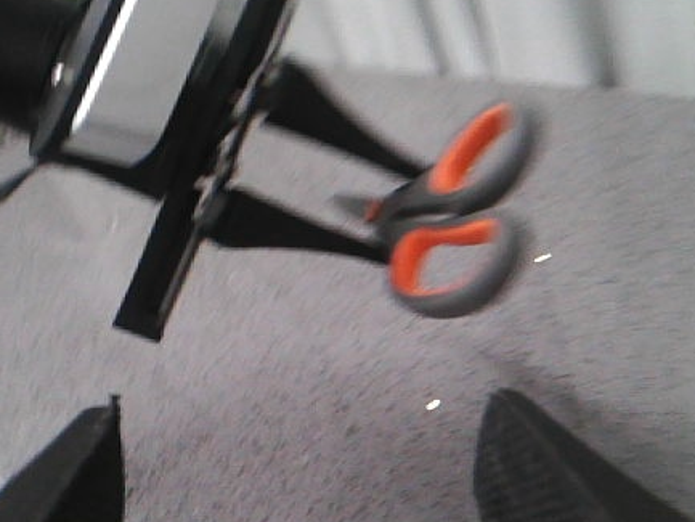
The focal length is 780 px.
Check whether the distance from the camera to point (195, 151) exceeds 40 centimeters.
No
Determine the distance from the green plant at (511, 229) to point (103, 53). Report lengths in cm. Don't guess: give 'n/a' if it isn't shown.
n/a
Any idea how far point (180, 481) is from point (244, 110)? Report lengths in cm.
Going straight from point (180, 481) to point (244, 110) covers 27.9 centimeters.
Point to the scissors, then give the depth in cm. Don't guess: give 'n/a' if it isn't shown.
(448, 211), 29.1 centimeters
